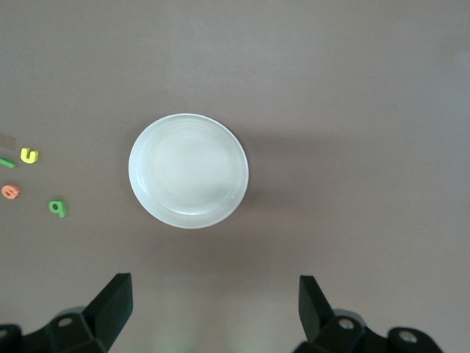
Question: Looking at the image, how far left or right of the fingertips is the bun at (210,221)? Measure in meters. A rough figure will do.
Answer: Not in frame.

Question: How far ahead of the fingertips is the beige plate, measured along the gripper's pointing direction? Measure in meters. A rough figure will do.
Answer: ~0.34 meters.

